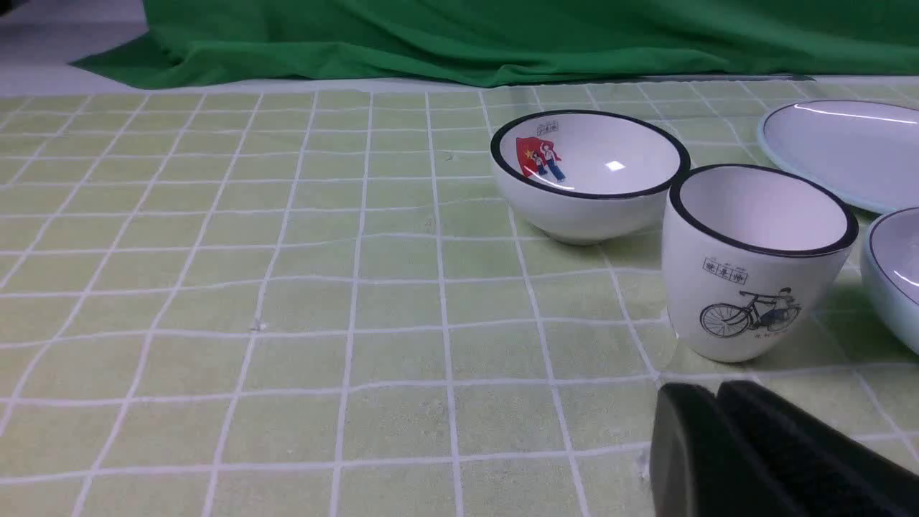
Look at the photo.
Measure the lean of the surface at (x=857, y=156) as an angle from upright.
87°.
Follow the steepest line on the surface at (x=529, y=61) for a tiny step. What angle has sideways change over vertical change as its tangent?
71°.
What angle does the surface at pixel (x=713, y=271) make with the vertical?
5°.
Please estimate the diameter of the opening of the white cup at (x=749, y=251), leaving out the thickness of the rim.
0.069m.
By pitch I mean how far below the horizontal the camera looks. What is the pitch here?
36°.
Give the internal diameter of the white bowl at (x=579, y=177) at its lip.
0.104m.
